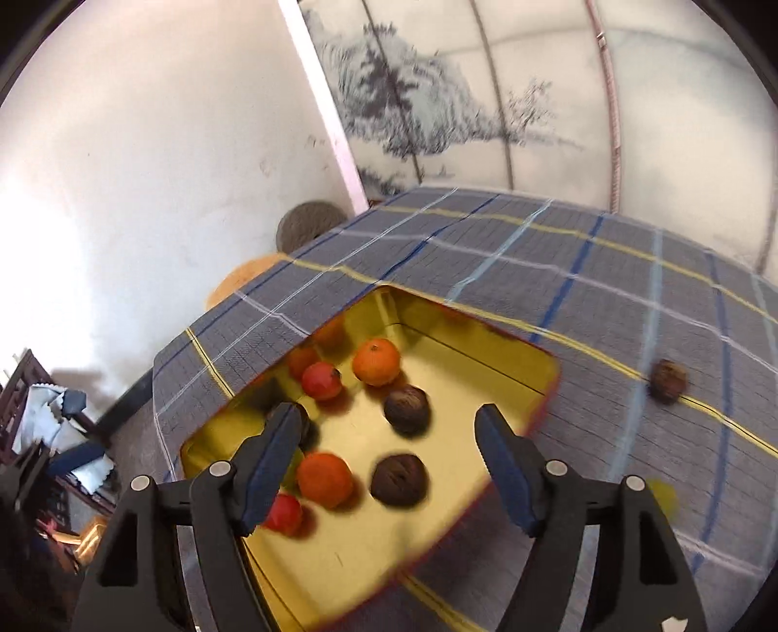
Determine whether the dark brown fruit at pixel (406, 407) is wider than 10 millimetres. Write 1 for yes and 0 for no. 1
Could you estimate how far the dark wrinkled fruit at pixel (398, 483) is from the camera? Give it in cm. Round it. Looks like 17 centimetres.
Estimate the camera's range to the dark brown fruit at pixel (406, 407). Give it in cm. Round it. Depth: 21 centimetres.
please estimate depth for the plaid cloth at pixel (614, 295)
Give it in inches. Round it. The plaid cloth at pixel (614, 295) sits about 10 inches away.
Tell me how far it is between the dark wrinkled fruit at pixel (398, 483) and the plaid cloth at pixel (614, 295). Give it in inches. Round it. That's roughly 11 inches.
